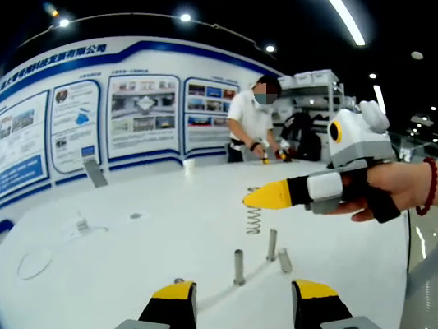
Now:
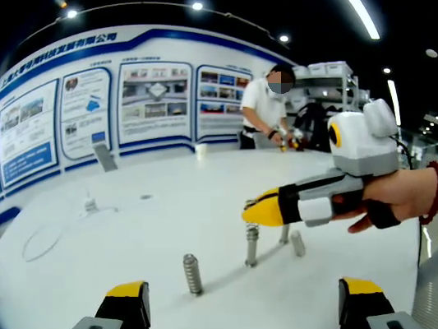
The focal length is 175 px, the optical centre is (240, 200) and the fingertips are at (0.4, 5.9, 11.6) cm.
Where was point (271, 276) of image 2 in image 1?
[259, 293]
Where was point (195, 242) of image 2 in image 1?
[186, 262]
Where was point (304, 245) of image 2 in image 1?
[290, 262]
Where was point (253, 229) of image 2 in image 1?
[239, 251]
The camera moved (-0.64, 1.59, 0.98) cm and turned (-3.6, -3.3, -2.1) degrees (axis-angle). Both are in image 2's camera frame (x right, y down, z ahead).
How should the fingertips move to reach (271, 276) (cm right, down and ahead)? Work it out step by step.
Match in image 1: (259, 293)
Lens distortion: too large to triangulate
Depth ≈ 21.2 cm
Right of the camera ≈ 4.1 cm
Down from the camera ≈ 10.0 cm
Offset = (right, down, depth) − fingertips = (4.1, 10.0, 21.2) − (0.4, 5.9, 11.6) = (3.7, 4.1, 9.6) cm
Between the fingers? no
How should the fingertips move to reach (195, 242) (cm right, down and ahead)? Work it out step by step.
Match in image 1: (186, 262)
Lens distortion: small
Corrected for the turn = (186, 262) rotated by (3.6, 3.3, 2.1) degrees = (196, 247)
Disparity in y = 247 − 242 = 5 px, too small to triangulate
Depth ≈ 27.7 cm
Right of the camera ≈ -7.4 cm
Down from the camera ≈ 6.8 cm
Offset = (right, down, depth) − fingertips = (-7.4, 6.8, 27.7) − (0.4, 5.9, 11.6) = (-7.8, 0.9, 16.1) cm
Between the fingers? no
